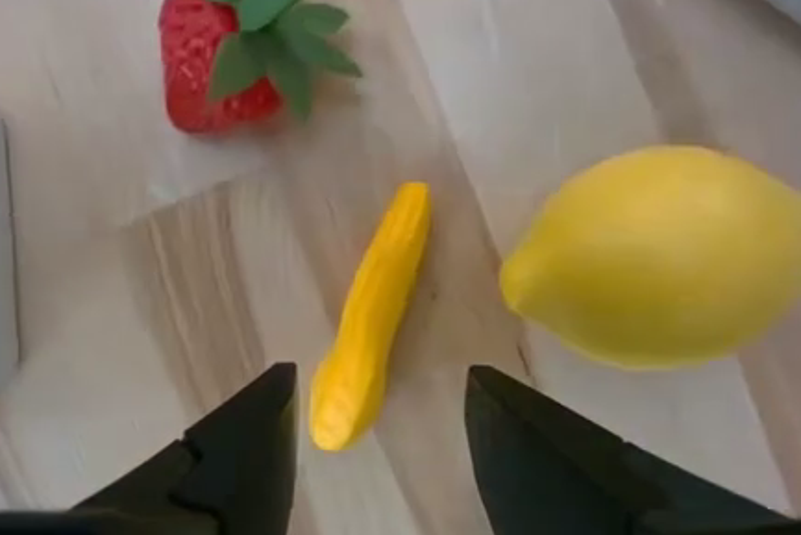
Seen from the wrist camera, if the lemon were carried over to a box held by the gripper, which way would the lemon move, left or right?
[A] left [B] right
[A]
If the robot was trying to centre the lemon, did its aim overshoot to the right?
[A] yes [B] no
[B]
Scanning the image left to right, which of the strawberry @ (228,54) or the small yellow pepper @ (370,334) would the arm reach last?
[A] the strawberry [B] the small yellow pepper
[B]
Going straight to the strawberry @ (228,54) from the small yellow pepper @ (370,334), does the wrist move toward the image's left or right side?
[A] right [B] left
[B]
